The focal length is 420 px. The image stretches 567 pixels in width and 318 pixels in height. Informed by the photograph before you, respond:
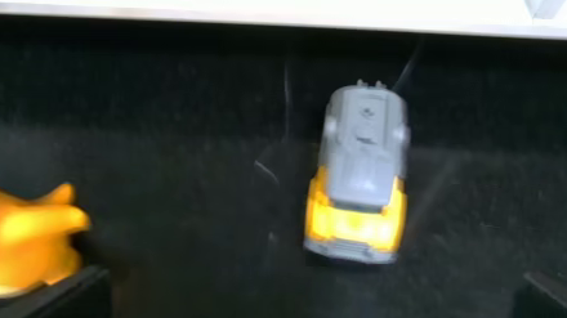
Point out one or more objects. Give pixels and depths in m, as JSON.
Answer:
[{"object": "yellow-grey toy truck", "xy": [360, 175], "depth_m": 0.248}]

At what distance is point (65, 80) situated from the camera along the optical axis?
0.373 m

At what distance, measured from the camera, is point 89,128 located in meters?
0.347

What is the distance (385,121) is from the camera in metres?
0.263

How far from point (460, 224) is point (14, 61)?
409 mm

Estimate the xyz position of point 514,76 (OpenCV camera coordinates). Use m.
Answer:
(0.205, -0.073, 0.367)

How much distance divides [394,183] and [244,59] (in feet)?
0.641

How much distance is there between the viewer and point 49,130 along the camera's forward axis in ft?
1.139

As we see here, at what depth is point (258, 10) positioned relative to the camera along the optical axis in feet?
0.930

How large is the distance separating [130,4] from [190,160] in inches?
4.68

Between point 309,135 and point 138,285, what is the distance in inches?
6.67

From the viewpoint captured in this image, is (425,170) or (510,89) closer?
(425,170)

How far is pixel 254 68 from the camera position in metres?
0.375

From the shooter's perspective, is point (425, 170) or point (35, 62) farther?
point (35, 62)

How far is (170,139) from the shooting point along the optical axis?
34.0cm

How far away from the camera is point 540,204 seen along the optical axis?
307 mm

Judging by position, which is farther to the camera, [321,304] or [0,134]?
[0,134]

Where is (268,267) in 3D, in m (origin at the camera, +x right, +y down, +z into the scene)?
(-0.010, 0.075, 0.287)
